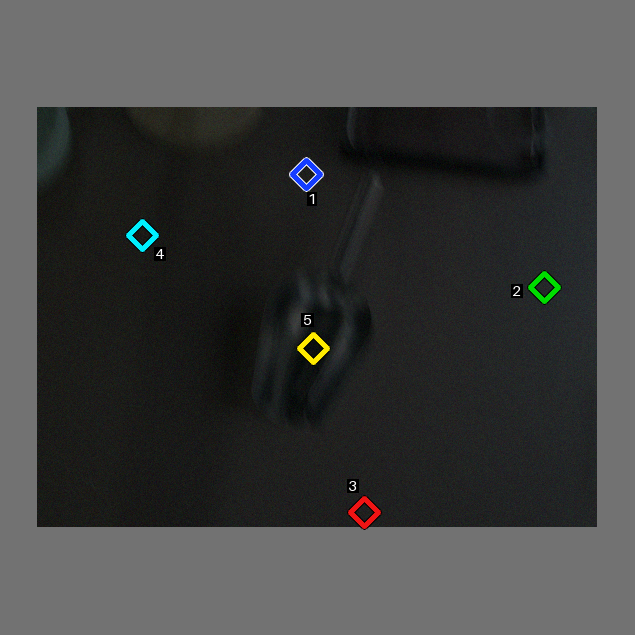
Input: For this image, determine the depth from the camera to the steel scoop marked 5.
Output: Approx. 37.8 cm.
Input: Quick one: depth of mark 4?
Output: Approx. 40.2 cm.
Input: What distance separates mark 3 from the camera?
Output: Approx. 38.5 cm.
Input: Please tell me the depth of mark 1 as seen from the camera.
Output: Approx. 41.7 cm.
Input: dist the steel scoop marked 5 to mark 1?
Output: Approx. 18.0 cm.
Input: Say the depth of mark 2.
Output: Approx. 41.7 cm.
